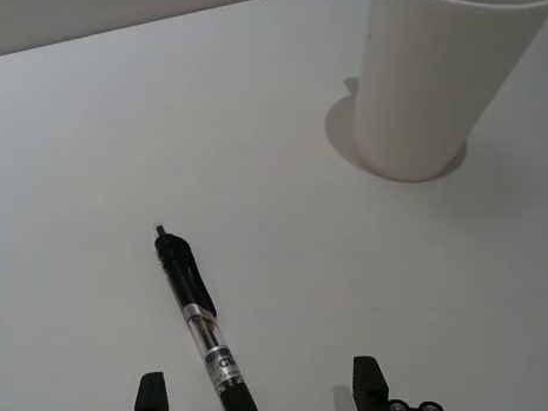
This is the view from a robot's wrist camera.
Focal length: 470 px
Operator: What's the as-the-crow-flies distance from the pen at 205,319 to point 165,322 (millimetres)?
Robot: 19 mm
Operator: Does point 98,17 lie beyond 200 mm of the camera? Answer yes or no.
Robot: yes
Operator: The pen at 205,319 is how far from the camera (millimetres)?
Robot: 202 mm
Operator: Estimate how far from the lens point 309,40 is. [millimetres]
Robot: 381 mm
